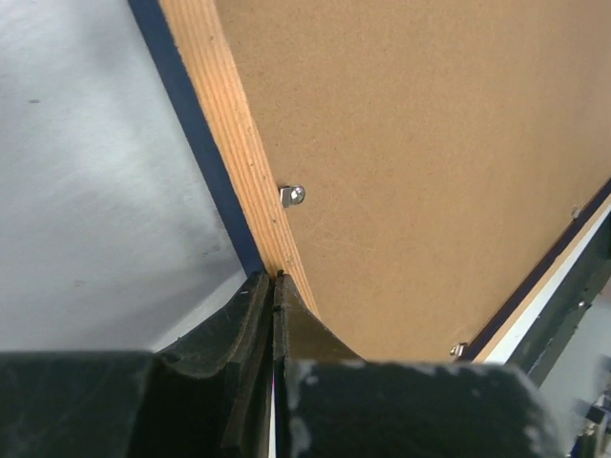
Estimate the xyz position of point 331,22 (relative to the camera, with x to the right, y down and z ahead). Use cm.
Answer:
(1.0, -7.6, 15.3)

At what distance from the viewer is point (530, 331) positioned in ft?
1.40

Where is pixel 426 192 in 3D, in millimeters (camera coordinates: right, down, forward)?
(65, -20, 228)

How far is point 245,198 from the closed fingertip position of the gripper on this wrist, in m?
0.03

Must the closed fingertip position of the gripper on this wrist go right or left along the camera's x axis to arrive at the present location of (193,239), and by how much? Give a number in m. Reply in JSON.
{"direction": "left", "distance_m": 0.027}

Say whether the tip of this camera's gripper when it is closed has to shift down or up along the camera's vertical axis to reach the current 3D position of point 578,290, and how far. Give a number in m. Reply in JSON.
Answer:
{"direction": "down", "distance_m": 0.055}

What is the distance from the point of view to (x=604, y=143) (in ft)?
1.38

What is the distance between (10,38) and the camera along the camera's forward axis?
0.10 metres

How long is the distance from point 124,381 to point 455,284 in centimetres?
27.8

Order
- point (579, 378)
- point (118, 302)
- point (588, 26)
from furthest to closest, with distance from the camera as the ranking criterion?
point (579, 378)
point (588, 26)
point (118, 302)

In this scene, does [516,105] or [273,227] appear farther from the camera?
[516,105]

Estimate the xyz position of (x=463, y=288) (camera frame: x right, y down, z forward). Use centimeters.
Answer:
(11.0, 4.2, 29.3)

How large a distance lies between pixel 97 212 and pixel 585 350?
0.73m

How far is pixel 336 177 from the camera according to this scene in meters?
0.18

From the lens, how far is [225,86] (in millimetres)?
115

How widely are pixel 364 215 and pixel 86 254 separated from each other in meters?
0.12

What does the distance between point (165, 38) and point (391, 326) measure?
192mm

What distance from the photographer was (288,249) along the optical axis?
0.489 ft

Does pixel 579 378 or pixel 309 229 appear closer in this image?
pixel 309 229

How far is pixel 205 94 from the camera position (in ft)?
0.37

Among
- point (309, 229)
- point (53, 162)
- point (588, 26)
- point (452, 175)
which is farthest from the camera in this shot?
point (588, 26)

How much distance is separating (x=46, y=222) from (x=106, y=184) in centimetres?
1.9

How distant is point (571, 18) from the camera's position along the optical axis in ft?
0.95

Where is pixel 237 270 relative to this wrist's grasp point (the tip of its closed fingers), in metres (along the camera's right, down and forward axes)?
(-0.015, -0.003, 0.011)

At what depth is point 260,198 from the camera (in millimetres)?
134

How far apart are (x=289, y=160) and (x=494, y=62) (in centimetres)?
15.6

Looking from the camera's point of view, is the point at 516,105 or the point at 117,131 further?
the point at 516,105
